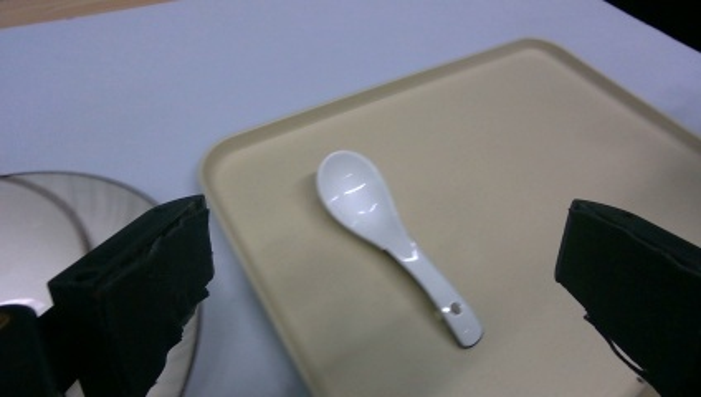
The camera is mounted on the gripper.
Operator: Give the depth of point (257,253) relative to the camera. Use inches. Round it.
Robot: 8 in.
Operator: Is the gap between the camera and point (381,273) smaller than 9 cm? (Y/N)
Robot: N.
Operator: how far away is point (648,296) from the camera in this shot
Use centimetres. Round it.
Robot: 7 cm.
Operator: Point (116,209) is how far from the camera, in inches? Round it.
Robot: 8 in.
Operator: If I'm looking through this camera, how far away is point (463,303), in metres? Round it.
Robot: 0.20 m.
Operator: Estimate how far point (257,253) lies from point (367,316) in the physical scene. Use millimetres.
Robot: 73 mm.
